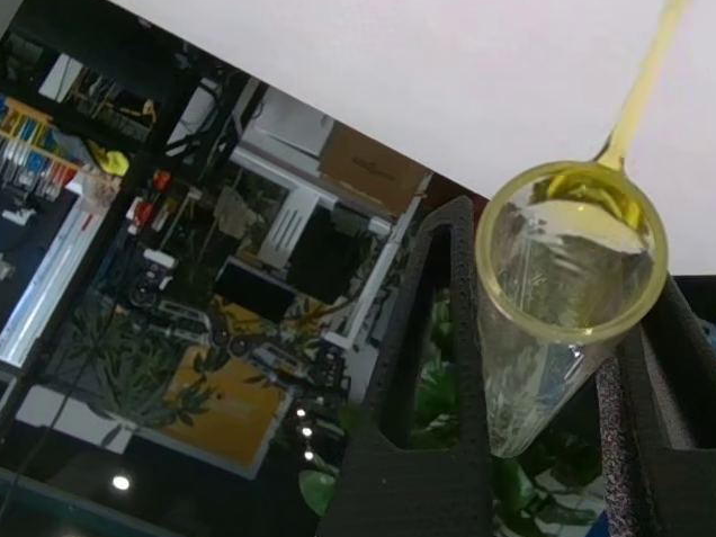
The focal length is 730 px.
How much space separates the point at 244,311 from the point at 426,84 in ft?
8.185

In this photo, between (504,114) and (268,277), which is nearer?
(504,114)

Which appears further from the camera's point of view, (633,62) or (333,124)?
(333,124)

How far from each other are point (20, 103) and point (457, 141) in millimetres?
1880

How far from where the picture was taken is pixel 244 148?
2698 mm

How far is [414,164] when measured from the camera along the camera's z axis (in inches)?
96.55

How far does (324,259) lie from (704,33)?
2.770m

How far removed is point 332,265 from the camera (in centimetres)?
295.3

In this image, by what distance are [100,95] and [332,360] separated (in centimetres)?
119.5

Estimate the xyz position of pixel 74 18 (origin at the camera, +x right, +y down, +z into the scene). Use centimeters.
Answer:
(-57.6, -51.9, 159.2)

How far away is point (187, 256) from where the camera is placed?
265.5cm

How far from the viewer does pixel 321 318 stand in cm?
290.6

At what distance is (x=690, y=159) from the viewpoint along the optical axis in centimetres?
26.0

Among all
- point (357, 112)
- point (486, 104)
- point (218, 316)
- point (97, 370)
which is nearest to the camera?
point (486, 104)

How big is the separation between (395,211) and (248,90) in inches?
24.16

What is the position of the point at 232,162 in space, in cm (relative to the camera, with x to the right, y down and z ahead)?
(-46.6, -40.8, 288.2)

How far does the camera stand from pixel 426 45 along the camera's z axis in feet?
0.951

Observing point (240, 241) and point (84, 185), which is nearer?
point (84, 185)

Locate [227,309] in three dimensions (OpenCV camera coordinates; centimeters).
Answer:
(-45.7, 14.5, 274.9)

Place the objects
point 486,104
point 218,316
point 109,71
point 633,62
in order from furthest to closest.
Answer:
point 218,316, point 109,71, point 486,104, point 633,62

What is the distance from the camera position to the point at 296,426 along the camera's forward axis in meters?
3.994

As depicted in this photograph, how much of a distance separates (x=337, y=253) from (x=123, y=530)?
2.063m

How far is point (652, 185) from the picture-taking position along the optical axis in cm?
30.5
